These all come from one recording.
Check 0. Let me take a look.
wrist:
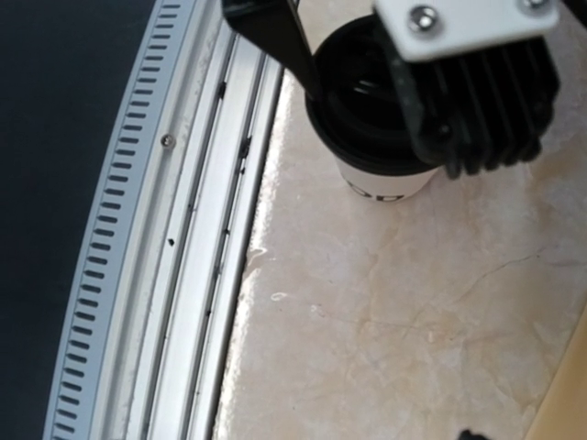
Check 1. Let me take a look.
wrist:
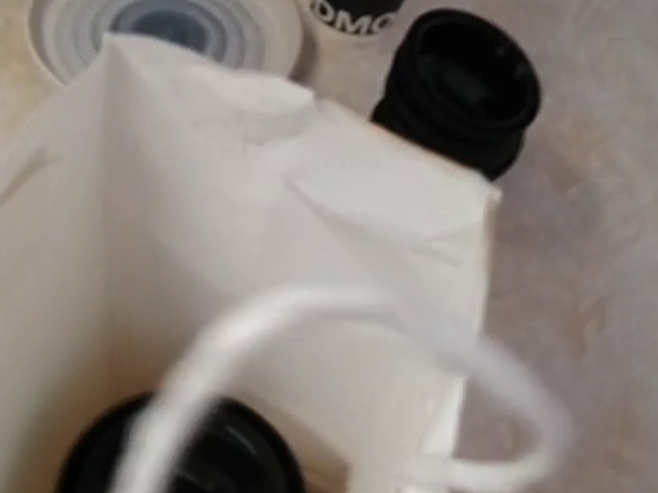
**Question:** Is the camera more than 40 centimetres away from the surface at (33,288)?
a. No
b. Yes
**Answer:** a

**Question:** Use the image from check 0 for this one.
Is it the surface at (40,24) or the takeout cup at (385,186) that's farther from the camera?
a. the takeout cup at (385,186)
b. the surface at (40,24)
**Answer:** b

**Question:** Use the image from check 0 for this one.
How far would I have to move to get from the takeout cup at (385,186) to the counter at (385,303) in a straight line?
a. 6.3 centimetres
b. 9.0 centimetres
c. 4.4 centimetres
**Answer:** b

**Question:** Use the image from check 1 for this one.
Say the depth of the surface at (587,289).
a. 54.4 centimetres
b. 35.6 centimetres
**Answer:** a

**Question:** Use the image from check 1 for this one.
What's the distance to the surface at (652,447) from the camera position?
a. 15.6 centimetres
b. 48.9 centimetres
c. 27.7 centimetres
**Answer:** b

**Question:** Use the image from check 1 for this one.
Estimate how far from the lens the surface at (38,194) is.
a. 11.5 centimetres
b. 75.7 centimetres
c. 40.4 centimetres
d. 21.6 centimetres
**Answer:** d

